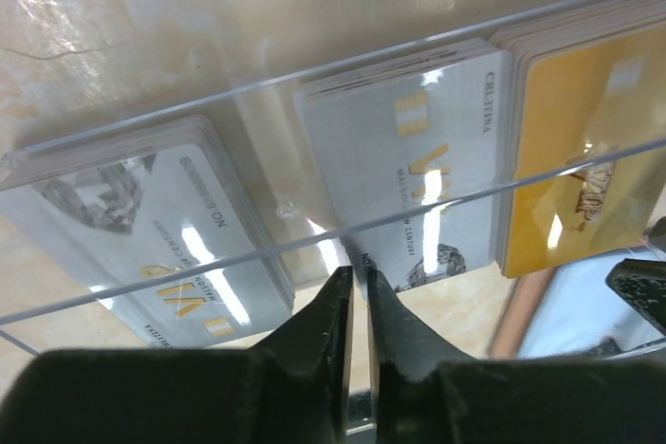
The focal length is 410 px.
What's the remaining forward stroke to the yellow card? In centimeters, please.
1.3 centimeters
Sideways adjustment for the yellow card? In centimeters, please.
right 6.7 centimeters
